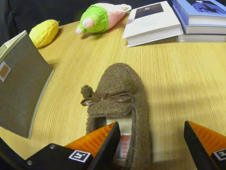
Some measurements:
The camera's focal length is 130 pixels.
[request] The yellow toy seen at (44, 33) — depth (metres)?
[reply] Depth: 0.500 m.
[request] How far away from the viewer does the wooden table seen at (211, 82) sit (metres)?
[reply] Close to 0.210 m.
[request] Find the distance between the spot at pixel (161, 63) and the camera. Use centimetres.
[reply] Estimated at 28.5 cm.
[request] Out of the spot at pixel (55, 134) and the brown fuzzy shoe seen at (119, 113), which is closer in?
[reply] The brown fuzzy shoe seen at (119, 113) is nearer the lens.
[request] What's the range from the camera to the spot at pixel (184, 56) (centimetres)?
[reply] Around 27.5 cm.
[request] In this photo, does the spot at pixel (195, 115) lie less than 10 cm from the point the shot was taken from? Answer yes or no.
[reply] No
